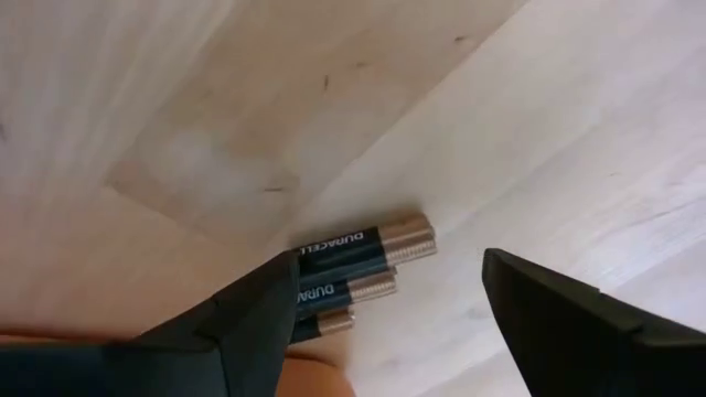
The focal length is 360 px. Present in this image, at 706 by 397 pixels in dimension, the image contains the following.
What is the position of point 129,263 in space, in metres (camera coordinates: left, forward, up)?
(0.081, 0.128, -0.022)

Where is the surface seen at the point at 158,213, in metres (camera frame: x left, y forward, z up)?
(0.064, 0.115, -0.004)

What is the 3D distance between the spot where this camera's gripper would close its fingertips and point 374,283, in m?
0.020

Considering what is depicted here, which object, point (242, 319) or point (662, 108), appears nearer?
point (242, 319)

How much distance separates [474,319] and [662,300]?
0.101 m

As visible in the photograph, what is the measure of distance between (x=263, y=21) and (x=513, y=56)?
0.220 ft

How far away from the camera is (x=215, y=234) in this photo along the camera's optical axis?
12.4 centimetres

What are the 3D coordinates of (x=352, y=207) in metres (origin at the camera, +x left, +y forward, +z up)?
(0.001, 0.125, -0.002)

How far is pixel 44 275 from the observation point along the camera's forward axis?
0.412 ft

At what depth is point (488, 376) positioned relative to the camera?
21.8cm

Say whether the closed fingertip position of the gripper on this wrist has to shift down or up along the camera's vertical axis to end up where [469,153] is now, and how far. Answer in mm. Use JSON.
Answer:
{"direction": "up", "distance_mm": 34}

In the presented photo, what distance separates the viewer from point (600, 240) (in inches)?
5.92

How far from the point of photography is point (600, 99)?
0.355 feet

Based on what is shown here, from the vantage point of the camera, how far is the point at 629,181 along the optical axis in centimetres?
13.1

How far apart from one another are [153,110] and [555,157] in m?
0.125

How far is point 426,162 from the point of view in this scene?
0.384 ft

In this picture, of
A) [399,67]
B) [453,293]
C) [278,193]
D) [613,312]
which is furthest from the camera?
[453,293]

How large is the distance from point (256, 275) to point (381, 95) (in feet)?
0.194

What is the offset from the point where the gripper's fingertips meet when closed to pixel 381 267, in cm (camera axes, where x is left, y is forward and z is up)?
(0.1, 1.1, -0.4)

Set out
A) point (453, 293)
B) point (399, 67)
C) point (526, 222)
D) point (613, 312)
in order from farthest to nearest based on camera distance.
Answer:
point (453, 293) → point (526, 222) → point (399, 67) → point (613, 312)

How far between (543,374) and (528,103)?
75 millimetres

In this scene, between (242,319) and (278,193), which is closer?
(242,319)

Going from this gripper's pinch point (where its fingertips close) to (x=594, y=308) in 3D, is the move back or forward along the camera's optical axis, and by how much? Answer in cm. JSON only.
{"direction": "back", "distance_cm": 4.3}

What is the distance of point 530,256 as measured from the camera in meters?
0.152

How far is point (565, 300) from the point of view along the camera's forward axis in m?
0.069

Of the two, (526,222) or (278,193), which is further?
(526,222)

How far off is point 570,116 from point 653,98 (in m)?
0.026
